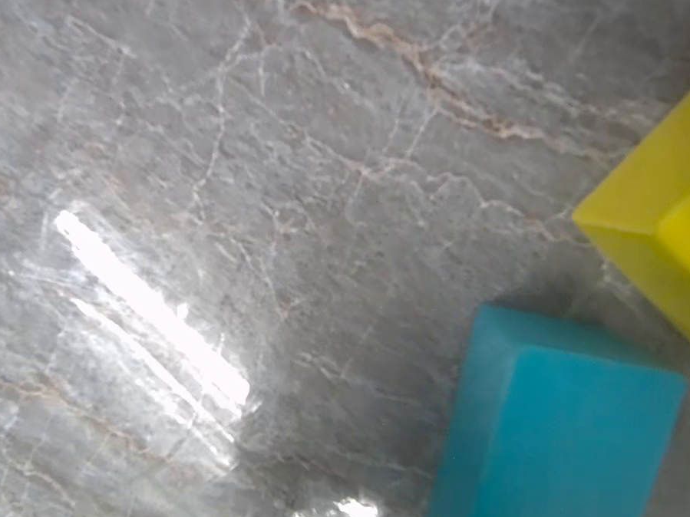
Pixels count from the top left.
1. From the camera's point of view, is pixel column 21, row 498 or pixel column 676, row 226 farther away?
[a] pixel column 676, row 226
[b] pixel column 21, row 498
b
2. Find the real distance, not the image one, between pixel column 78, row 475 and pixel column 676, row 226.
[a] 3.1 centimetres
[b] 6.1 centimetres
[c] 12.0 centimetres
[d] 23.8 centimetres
c
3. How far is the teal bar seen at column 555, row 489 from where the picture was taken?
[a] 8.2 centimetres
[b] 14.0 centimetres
a
